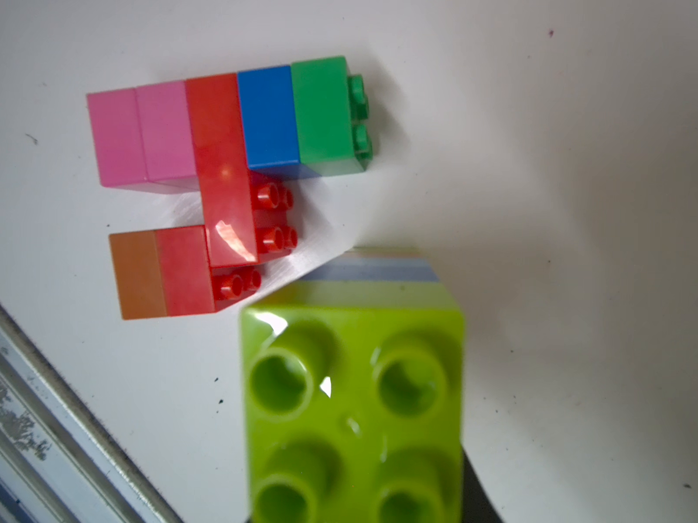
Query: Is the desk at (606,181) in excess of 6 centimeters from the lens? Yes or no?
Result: yes
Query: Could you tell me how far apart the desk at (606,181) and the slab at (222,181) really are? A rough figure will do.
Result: 16 centimeters
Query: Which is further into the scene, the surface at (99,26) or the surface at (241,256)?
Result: the surface at (99,26)
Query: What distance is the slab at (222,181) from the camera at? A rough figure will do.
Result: 11 centimeters
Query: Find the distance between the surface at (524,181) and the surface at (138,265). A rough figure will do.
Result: 16 centimeters
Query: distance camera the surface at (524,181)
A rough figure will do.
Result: 12 centimeters
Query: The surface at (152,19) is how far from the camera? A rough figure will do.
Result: 13 centimeters
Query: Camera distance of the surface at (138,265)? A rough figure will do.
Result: 12 centimeters
